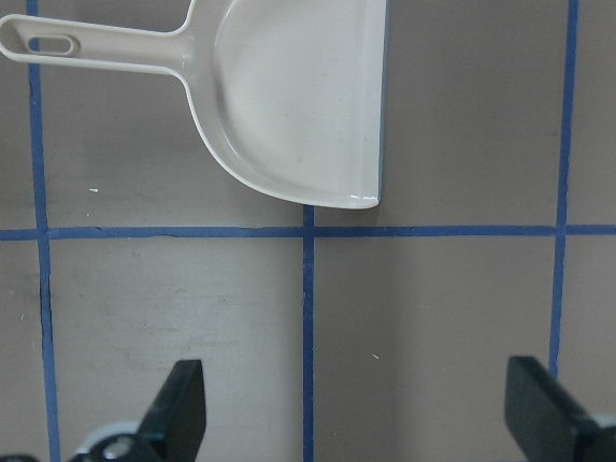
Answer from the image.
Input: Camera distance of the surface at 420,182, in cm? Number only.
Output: 46.5
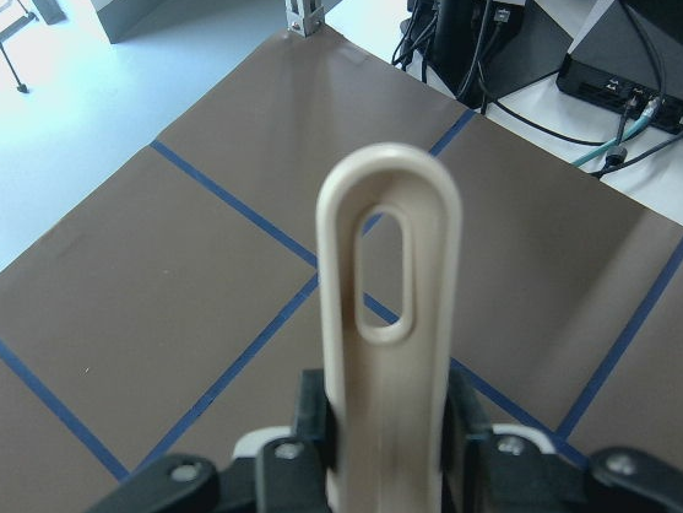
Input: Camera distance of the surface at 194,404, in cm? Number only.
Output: 47.1
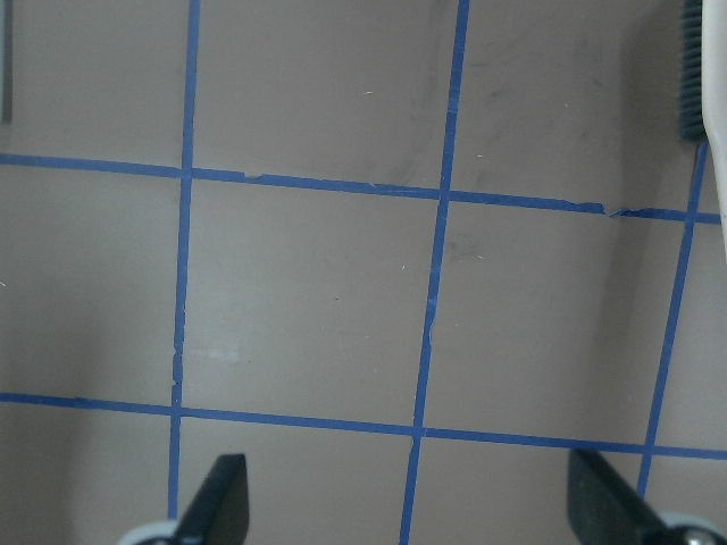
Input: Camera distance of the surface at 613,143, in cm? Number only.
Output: 49.3
